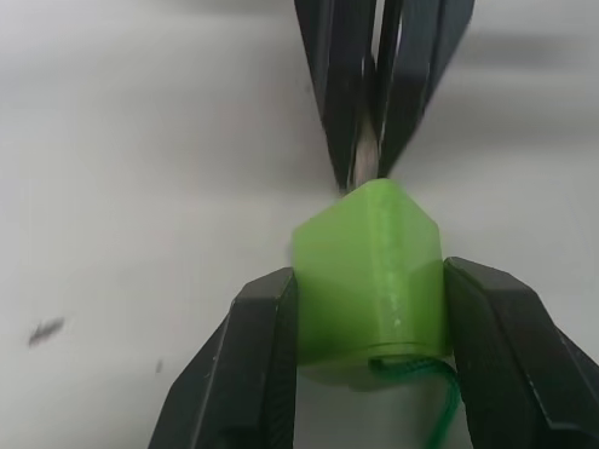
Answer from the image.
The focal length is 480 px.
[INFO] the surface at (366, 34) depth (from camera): 9.2 cm
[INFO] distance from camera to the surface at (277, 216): 11.3 cm
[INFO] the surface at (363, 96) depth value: 9.7 cm
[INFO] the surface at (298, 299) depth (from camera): 9.2 cm
